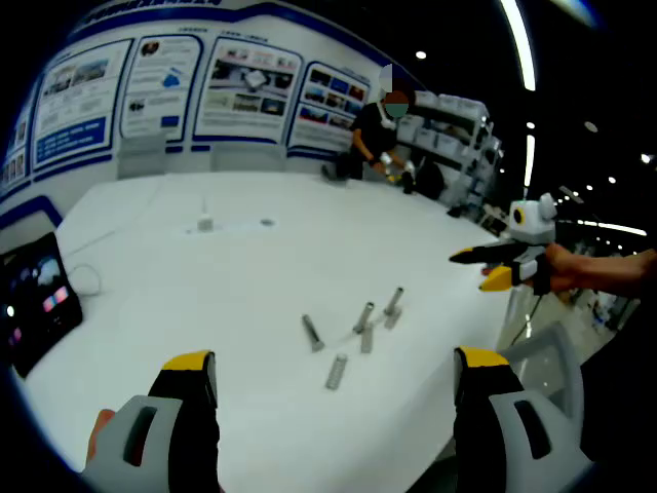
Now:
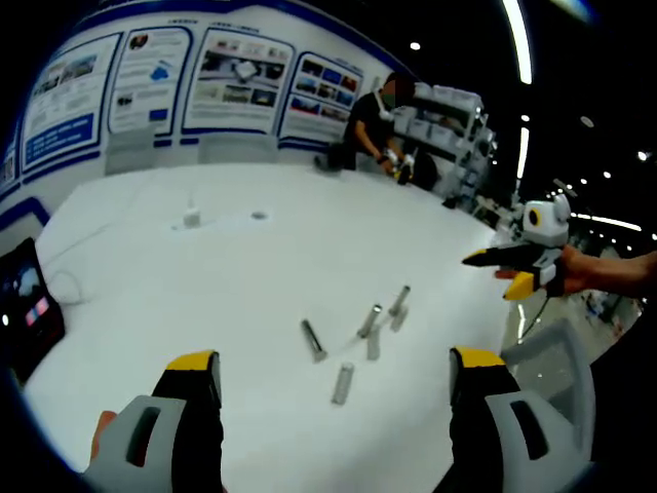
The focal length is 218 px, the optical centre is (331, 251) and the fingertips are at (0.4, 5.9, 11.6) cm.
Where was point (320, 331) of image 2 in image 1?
[318, 325]
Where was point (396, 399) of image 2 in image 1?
[387, 388]
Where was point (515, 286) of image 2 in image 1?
[491, 278]
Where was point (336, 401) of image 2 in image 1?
[329, 386]
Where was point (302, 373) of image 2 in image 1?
[299, 362]
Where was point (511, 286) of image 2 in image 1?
[487, 278]
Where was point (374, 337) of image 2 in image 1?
[367, 333]
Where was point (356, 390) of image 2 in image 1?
[349, 378]
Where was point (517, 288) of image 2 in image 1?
[494, 280]
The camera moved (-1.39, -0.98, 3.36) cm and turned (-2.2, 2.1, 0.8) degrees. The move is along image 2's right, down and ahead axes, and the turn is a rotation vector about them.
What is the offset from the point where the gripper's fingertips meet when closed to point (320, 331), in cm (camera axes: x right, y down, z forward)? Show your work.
In image 1: (318, 325)
Lens distortion: small
Without the rotation = (318, 325) rotated by (2.2, -2.1, -0.8) degrees = (311, 316)
Disparity in y = 316 - 331 = -15 px
Pixels from centre = 316 - 251 = 65 px
Depth = (focal length * move down - pixels from centre * move ahead) / disparity = (218 * (-0.98) - 65 * 3.36) / (-15) = (-213.64 - 218.4) / (-15) = -432.04 / (-15) = 28.8 cm
Right of the camera ~ -1.6 cm
Down from the camera ~ 11.0 cm
Offset = (right, down, depth) - fingertips = (-1.6, 11.0, 28.8) - (0.4, 5.9, 11.6) = (-2.0, 5.1, 17.2) cm
Would the fingertips close on that exact spot? no
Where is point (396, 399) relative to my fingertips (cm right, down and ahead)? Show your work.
In image 1: (387, 388)
Lens distortion: too large to triangulate
Depth ~ 21.2 cm
Right of the camera ~ 7.9 cm
Down from the camera ~ 17.9 cm
Offset = (right, down, depth) - fingertips = (7.9, 17.9, 21.2) - (0.4, 5.9, 11.6) = (7.5, 12.0, 9.6) cm
Would the fingertips close on that exact spot? no
